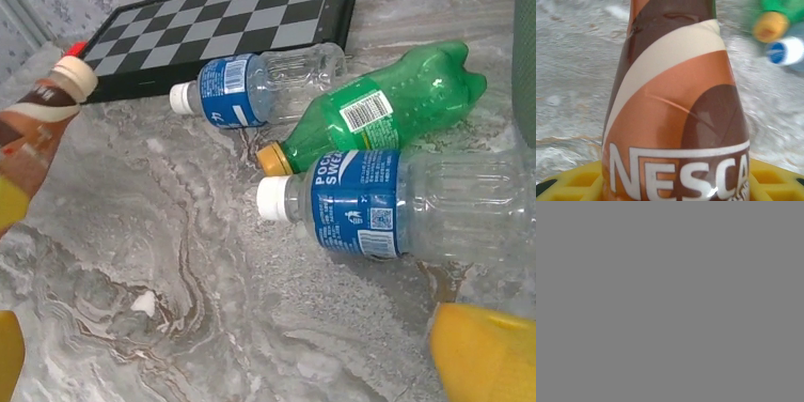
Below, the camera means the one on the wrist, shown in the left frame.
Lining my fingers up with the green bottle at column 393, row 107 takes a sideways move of four inches right.
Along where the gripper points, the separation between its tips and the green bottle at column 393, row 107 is eight inches.
